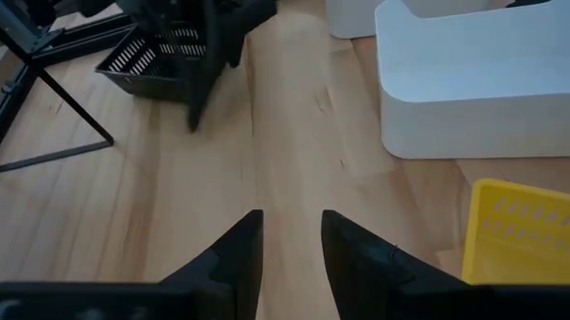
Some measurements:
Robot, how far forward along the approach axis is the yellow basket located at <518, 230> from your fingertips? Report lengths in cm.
9.2 centimetres.

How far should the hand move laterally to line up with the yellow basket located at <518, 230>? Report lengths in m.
Right 0.166 metres.

